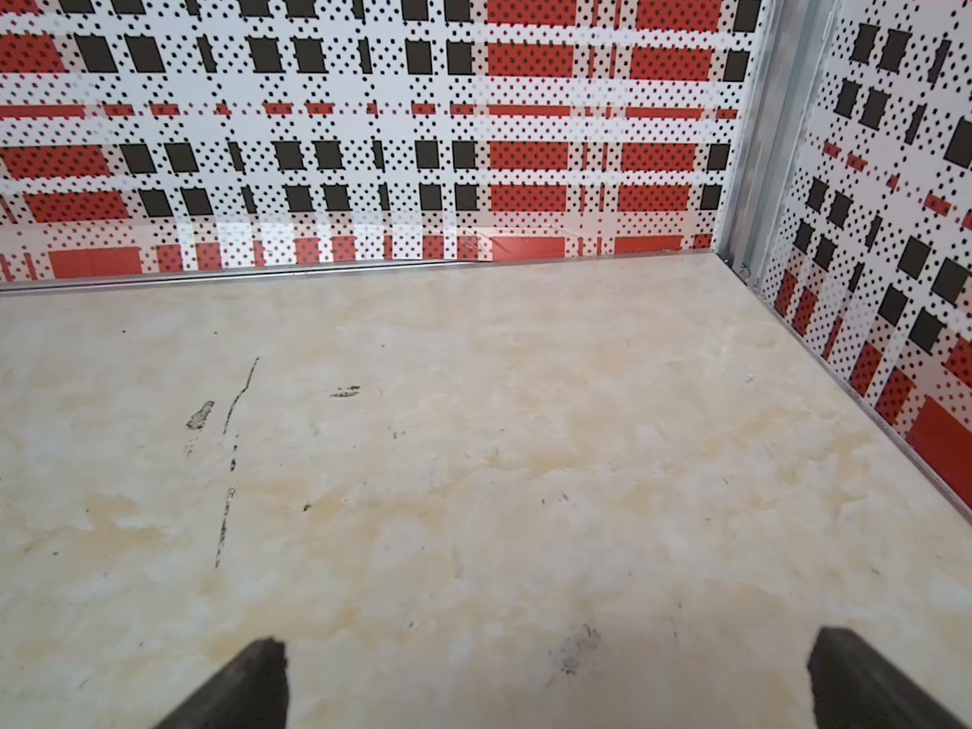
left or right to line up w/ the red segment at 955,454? right
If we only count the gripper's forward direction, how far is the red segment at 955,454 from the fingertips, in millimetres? 216 mm
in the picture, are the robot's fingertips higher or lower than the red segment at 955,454 lower
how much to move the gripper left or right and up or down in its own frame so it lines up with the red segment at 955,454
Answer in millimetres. right by 258 mm, down by 108 mm
